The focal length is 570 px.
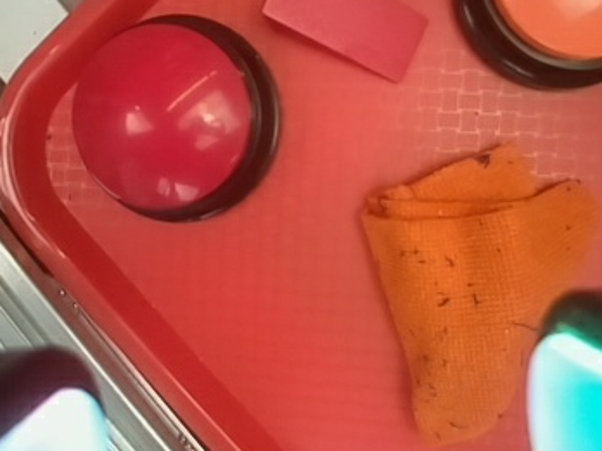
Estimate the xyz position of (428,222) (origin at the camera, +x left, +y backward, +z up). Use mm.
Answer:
(-47, -210, 1)

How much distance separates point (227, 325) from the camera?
0.258m

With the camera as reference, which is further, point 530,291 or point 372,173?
point 372,173

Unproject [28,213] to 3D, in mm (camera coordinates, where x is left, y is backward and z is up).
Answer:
(119, -250, 5)

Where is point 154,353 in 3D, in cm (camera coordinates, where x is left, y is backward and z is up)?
(6.3, -25.1, -5.5)

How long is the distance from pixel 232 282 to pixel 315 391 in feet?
0.199

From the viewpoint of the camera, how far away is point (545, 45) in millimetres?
196

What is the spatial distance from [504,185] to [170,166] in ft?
0.429

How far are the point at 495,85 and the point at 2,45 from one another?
223 millimetres

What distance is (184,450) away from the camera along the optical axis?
257 millimetres

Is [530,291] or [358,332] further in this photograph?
[358,332]

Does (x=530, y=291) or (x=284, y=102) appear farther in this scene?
(x=284, y=102)

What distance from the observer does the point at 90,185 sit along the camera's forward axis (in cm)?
25.6

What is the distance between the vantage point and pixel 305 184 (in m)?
0.248

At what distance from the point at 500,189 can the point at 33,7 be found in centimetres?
22.1

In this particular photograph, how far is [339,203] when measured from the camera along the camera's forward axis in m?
0.248

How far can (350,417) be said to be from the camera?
25.8 cm

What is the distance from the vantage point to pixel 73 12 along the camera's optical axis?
0.237 metres

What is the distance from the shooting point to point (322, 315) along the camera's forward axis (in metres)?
0.254

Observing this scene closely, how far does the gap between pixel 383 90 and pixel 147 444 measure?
185 millimetres

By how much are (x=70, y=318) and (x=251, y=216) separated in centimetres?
9.1
